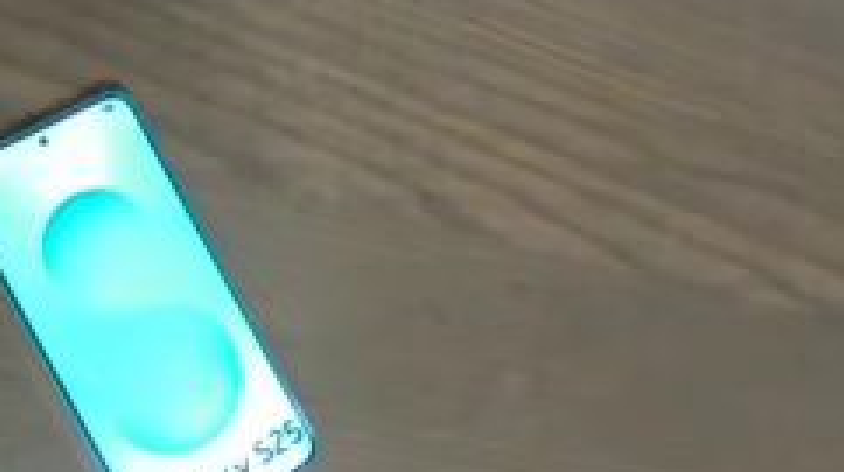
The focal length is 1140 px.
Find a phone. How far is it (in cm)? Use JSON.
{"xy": [155, 358], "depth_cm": 38.2}
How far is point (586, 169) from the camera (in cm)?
48.1
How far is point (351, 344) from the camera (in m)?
0.420
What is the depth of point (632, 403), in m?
0.463
